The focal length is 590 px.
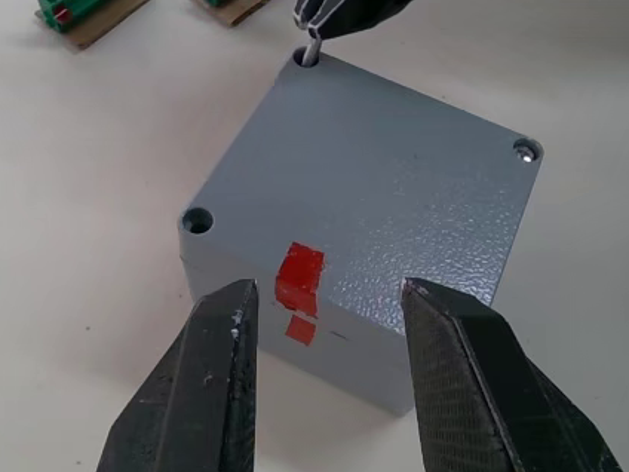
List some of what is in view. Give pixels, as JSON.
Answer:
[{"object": "small metal screw", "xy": [307, 46]}]

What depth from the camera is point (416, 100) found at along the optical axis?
0.163 m

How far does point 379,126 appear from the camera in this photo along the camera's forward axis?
6.25 inches

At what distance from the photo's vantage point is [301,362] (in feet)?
0.570

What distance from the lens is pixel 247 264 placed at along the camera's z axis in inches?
5.39

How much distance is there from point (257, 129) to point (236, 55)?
4.35 inches

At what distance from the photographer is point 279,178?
14.8cm

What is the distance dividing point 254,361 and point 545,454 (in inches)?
1.52

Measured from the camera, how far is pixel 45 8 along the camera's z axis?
227mm

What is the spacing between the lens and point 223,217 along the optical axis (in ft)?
0.460

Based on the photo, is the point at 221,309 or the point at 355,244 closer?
the point at 221,309

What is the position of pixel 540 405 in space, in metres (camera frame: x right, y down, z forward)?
(0.025, 0.019, 0.066)

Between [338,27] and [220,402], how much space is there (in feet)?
0.397

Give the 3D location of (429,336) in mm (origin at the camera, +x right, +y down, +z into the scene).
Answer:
(17, 15, 87)

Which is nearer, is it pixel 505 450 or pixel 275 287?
pixel 505 450

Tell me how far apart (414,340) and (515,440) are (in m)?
0.035

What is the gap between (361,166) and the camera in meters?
0.152

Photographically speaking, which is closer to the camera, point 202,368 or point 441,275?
point 202,368
